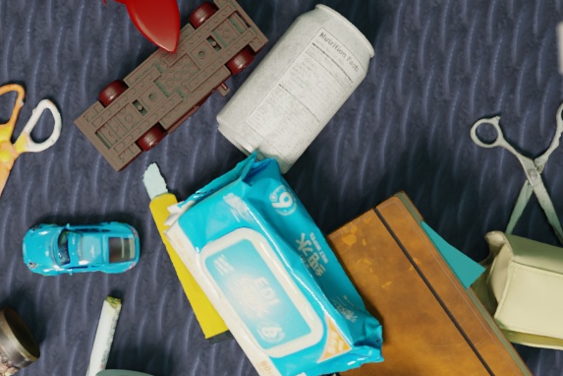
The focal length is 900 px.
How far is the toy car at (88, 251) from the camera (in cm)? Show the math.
Endpoints: (22, 250), (140, 246)
Real size ≈ 10.5 cm
Size in pixels = √((140 - 22)² + (250 - 246)²) = 118 px
Distance = focal length · real size / size in pixels = 900 · 10.5 / 118 = 80.1 cm
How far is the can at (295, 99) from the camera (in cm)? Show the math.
Endpoints: (352, 22), (244, 152)
Real size ≈ 14.6 cm
Size in pixels = √((352 - 244)² + (152 - 22)²) = 169 px
Distance = focal length · real size / size in pixels = 900 · 14.6 / 169 = 77.8 cm
